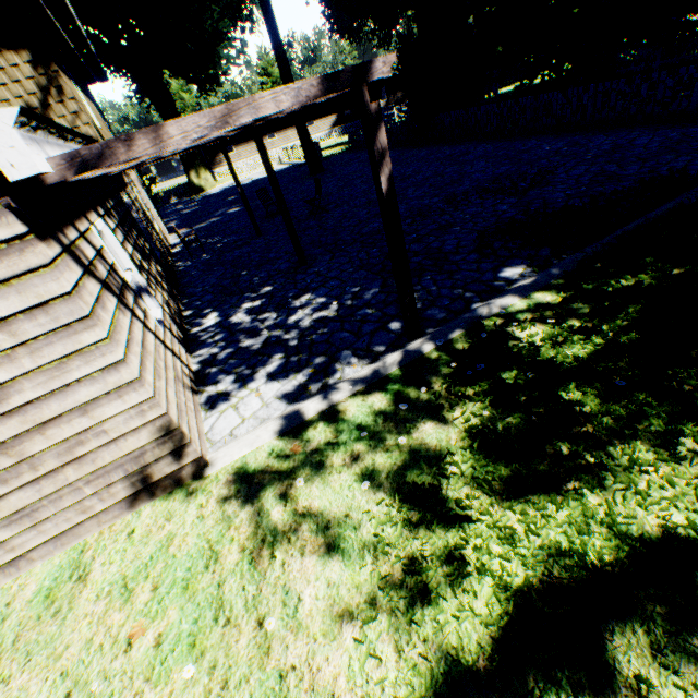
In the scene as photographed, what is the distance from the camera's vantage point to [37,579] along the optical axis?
3480mm

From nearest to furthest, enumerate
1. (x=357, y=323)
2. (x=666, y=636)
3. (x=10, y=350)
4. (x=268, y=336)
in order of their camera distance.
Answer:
(x=666, y=636)
(x=10, y=350)
(x=357, y=323)
(x=268, y=336)

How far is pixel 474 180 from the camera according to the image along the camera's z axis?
35.9ft

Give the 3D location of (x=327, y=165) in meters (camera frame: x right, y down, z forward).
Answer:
(-1.46, -12.60, 23.92)

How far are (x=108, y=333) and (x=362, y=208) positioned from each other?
1022 centimetres

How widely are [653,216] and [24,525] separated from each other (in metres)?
9.58

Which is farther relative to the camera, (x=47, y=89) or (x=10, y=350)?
(x=47, y=89)

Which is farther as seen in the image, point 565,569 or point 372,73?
point 372,73

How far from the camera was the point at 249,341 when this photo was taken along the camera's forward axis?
632cm

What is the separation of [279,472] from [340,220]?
940 cm

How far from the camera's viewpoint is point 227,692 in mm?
2365

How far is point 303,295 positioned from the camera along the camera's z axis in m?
7.36

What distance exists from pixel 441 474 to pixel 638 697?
1.66 meters

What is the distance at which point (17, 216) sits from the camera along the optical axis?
2535 mm

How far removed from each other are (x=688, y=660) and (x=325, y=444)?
2.98m

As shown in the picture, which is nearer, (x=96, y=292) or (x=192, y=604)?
(x=192, y=604)

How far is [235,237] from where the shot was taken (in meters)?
13.6

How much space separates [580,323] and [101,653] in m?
5.79

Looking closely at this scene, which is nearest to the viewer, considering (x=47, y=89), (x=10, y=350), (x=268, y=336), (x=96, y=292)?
(x=10, y=350)

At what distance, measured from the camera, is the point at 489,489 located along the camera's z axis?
9.78ft

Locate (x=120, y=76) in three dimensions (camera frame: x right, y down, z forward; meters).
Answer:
(-20.77, -24.73, 31.72)

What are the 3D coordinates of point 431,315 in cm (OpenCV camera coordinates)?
(128, -52, 541)

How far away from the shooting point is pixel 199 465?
3.98 m
